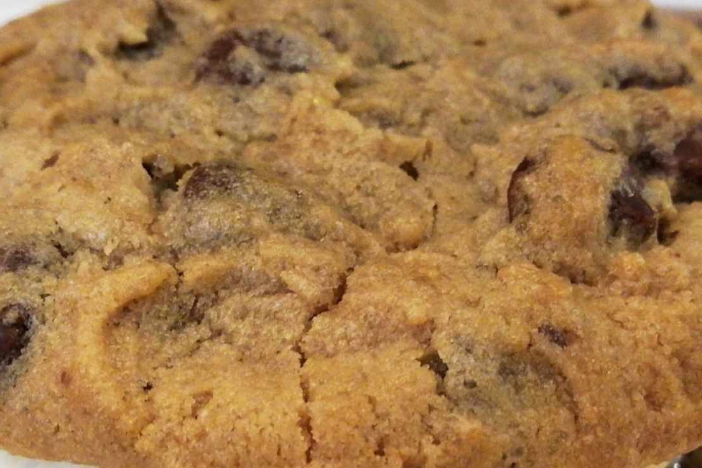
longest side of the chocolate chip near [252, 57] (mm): 11
